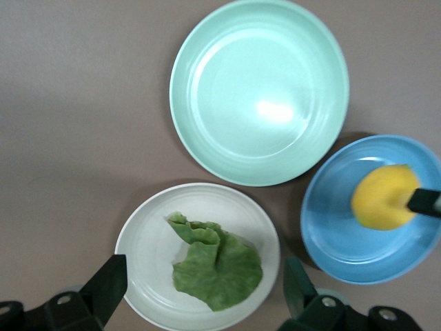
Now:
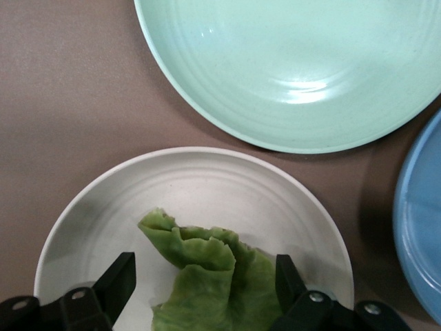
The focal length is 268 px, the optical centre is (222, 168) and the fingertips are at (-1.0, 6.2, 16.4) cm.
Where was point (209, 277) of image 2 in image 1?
[205, 248]
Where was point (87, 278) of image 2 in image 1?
[136, 249]
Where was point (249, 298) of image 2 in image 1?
[226, 259]
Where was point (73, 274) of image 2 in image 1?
[129, 246]
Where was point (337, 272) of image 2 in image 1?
[272, 244]
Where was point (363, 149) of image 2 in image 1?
[288, 183]
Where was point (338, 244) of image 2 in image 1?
[272, 230]
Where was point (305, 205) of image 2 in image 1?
[256, 212]
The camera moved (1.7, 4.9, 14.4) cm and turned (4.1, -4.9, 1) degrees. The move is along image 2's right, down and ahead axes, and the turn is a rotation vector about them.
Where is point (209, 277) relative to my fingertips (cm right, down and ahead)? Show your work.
Match in image 1: (205, 248)
Lens distortion: small, but the parallax is too slight for a reliable depth
Depth by eye ≈ 16.2 cm
Right of the camera = (x − centre x) × depth ÷ focal length = (209 − 222) × 16.2 ÷ 268 = -0.8 cm
Down from the camera = (y − centre y) × depth ÷ focal length = (277 − 168) × 16.2 ÷ 268 = 6.6 cm
Offset = (right, down, depth) − fingertips = (-0.8, 6.6, 16.2) − (-1.0, 6.2, 16.4) = (0.2, 0.4, -0.2) cm
Between the fingers? yes
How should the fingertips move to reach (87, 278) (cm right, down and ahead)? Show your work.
Match in image 1: (136, 249)
Lens distortion: small
With the camera's turn undone = (136, 249) rotated by (-4.1, 4.9, -1) degrees = (160, 270)
Shift in x = 160 − 87 = 73 px
Pixels from centre = 160 − 222 = -62 px
Depth = (focal length × move right − pixels from centre × move ahead) ÷ shift = (268 × 1.7 − (-62) × 14.4) ÷ 73 = (455.6 − (-892.8)) ÷ 73 = 1348.4 ÷ 73 = 18.5 cm
Right of the camera ≈ -9.5 cm
Down from the camera ≈ 7.7 cm
Offset = (right, down, depth) − fingertips = (-9.5, 7.7, 18.5) − (-1.0, 6.2, 16.4) = (-8.5, 1.5, 2.1) cm
Between the fingers? no
